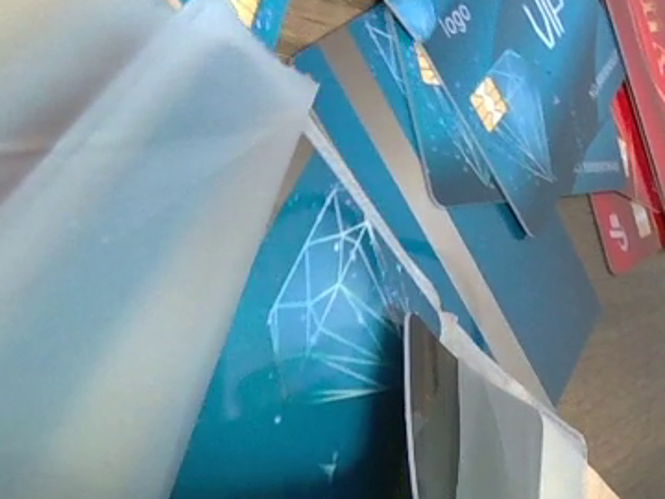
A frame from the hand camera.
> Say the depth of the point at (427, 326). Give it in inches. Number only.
4.6
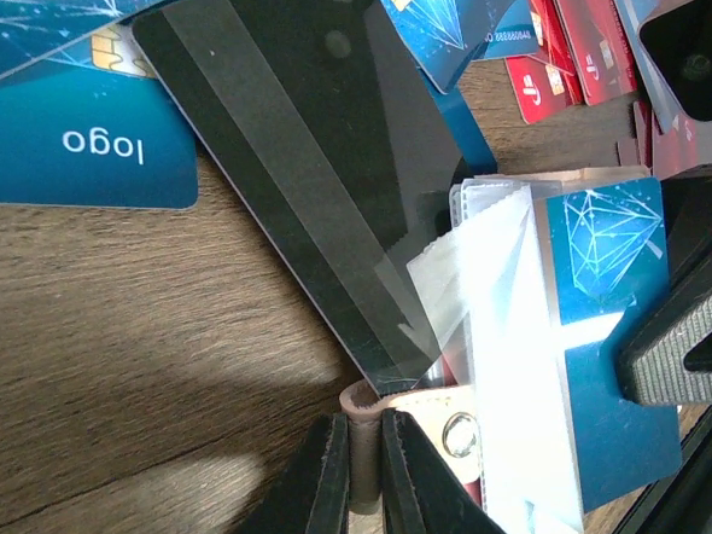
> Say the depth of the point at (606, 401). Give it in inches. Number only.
4.7
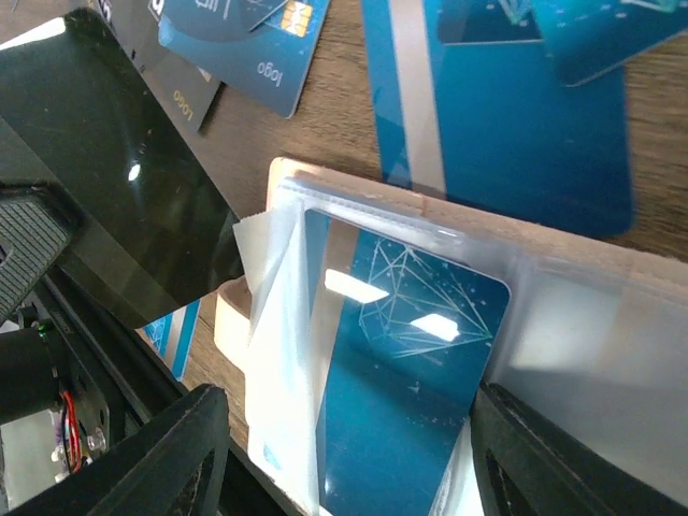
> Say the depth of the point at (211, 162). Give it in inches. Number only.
6.3
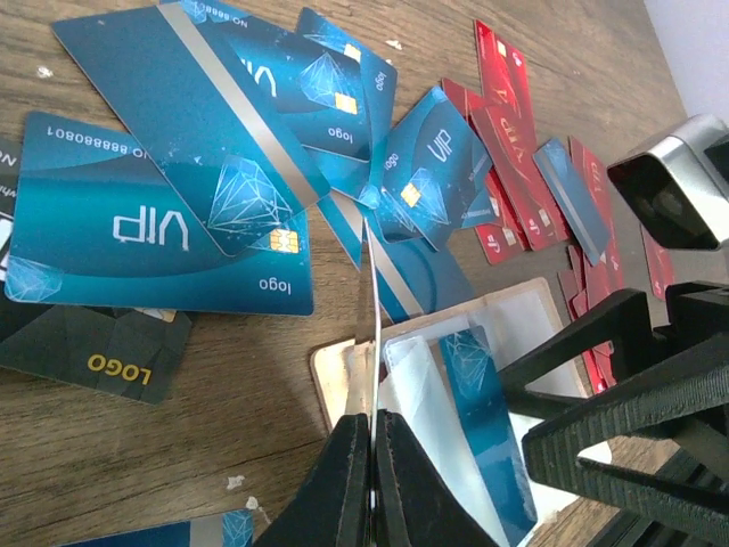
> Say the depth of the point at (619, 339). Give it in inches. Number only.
7.7
